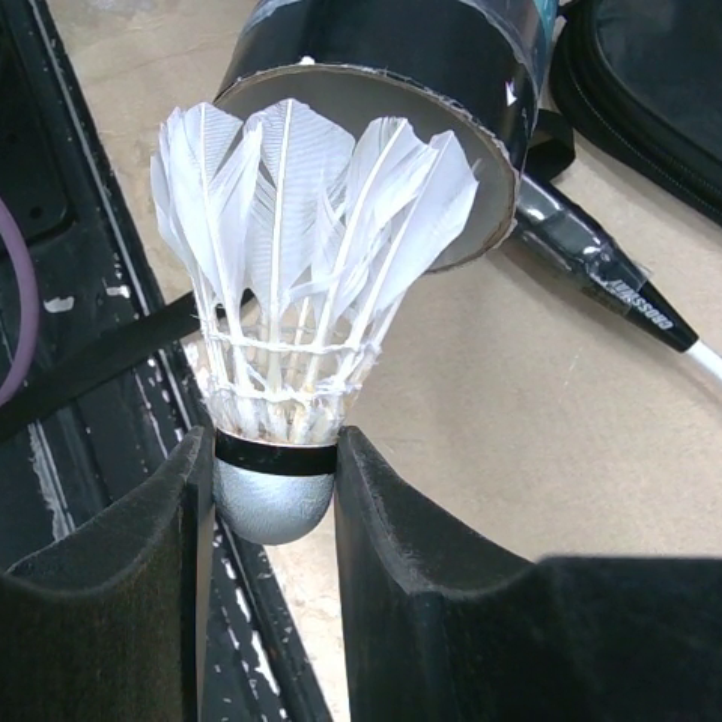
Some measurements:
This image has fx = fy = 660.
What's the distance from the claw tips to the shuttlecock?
about 2.2 inches

